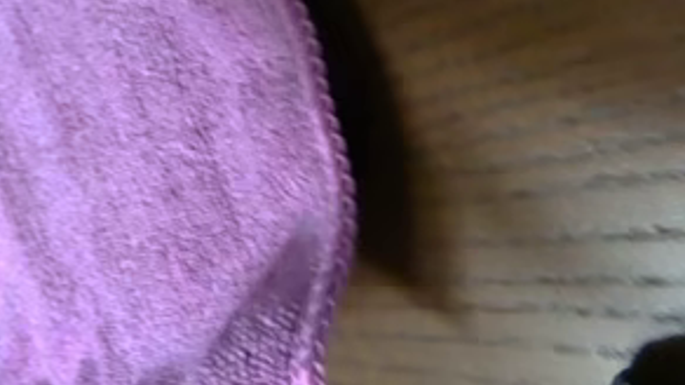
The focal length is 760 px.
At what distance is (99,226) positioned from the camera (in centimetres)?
17.9

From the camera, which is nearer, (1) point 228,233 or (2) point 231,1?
(2) point 231,1

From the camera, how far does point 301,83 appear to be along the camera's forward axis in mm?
110

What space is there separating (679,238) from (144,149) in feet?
0.334

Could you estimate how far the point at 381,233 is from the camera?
12.3cm

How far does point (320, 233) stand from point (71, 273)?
11.6 centimetres

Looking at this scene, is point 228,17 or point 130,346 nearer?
point 228,17

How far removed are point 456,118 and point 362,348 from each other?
48mm

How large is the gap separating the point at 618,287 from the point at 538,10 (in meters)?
0.035

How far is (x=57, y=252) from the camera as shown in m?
0.205

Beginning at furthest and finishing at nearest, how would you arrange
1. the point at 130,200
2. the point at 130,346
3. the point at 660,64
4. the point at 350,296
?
the point at 130,346, the point at 130,200, the point at 350,296, the point at 660,64

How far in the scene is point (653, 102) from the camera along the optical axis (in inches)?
3.46

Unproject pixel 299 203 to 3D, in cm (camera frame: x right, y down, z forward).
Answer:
(-0.7, 0.2, 12.3)

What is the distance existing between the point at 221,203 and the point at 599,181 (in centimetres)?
7.1

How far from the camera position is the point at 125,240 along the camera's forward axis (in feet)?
0.574

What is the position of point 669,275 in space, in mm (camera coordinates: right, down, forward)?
(37, 9, 93)

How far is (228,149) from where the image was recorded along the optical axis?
0.450 feet

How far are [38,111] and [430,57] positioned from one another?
122mm

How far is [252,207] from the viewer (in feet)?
0.447

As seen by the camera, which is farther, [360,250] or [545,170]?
[360,250]

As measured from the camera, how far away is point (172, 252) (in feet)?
0.527

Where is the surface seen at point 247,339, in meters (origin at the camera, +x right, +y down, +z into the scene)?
(-0.014, 0.021, 0.113)

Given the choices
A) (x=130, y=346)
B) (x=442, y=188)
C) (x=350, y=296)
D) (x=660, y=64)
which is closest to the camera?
(x=660, y=64)
